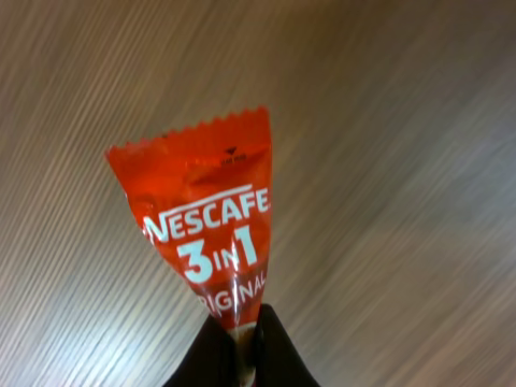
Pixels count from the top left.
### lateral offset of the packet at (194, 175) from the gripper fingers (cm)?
1.0 cm left

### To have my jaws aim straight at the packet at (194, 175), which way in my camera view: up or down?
up

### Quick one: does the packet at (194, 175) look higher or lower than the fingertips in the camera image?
higher

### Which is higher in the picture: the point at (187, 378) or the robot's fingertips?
the robot's fingertips

